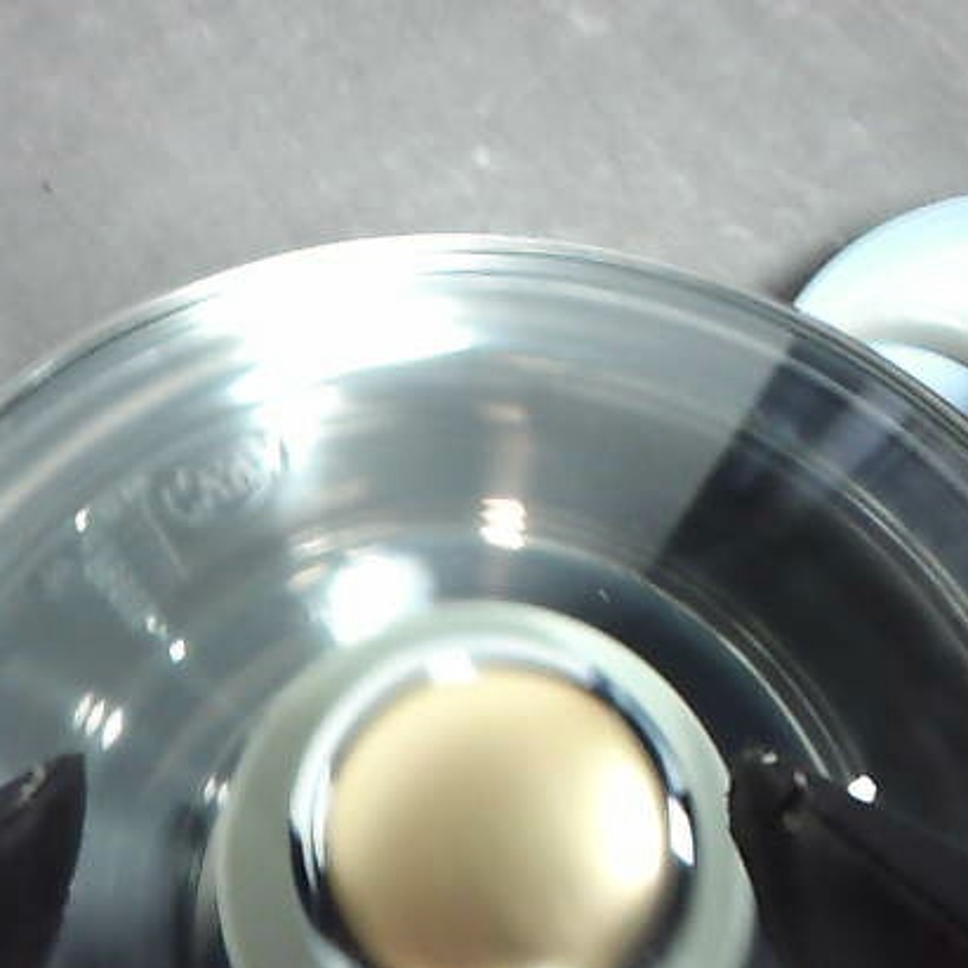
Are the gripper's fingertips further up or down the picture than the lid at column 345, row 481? In the picture, the gripper's fingertips appear further down.
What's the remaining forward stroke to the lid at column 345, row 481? 110 millimeters or so.
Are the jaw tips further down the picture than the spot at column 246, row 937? No.
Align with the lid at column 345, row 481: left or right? That's left.
